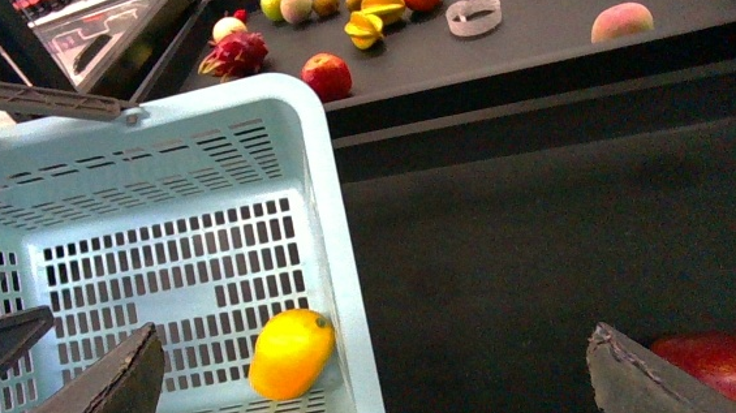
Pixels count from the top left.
Is the gripper going to be short of the red fruit @ (705, 356) even after moving 14 cm in the direction it points? (Y/N)
Y.
In the left-right direction, how far is the red fruit @ (705, 356) from the fingers?
Right: 30.1 cm.
Estimate the vertical offset, in the gripper's own frame, from the end-effector axis to the red fruit @ (705, 356).
Down: 23.1 cm.
